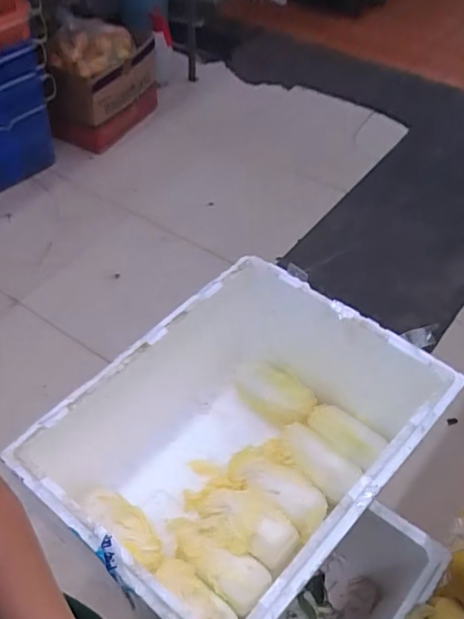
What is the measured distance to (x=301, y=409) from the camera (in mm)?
1056

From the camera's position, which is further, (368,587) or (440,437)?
(440,437)

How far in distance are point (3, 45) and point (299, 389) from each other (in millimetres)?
1405

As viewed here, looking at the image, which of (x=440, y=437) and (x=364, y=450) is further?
(x=440, y=437)

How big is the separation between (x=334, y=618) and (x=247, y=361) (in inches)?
24.55

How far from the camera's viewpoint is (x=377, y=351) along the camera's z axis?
0.942m

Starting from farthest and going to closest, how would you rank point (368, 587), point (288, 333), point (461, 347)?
point (461, 347) > point (368, 587) > point (288, 333)

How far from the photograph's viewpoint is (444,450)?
150.2 cm

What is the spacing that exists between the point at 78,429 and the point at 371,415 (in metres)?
0.547

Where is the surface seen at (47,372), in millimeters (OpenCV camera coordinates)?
(-558, 193, 1527)

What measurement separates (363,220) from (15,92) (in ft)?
4.209

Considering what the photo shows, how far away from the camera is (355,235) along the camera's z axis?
202.2 centimetres

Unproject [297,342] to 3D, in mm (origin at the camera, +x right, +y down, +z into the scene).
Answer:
(123, 72, 1035)

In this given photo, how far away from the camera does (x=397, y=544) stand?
113.9 centimetres

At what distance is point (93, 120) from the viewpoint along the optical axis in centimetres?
223.4

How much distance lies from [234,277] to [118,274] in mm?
937

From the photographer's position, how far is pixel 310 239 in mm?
2031

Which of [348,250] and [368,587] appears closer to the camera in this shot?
[368,587]

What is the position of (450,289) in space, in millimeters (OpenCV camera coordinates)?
(721, -43, 1897)

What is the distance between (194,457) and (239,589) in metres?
0.314

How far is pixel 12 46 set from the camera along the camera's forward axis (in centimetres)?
171.9

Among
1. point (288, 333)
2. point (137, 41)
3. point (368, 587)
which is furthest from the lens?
point (137, 41)

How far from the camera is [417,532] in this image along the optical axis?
3.208ft
